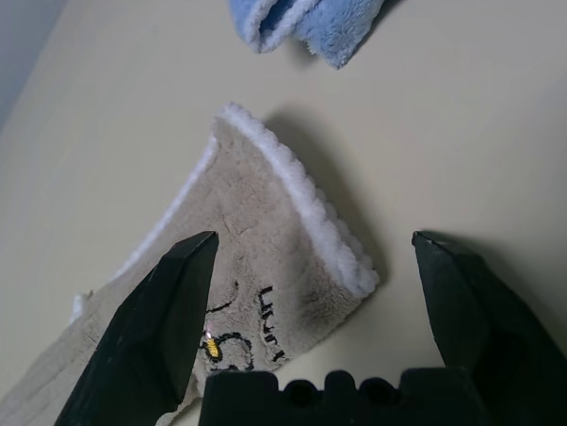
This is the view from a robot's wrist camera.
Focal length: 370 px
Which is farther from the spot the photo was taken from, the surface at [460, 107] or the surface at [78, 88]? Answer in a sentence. My answer is the surface at [78, 88].
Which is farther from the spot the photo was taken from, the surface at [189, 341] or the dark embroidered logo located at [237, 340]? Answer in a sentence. My answer is the dark embroidered logo located at [237, 340].
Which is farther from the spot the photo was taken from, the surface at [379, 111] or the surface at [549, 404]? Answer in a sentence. My answer is the surface at [379, 111].
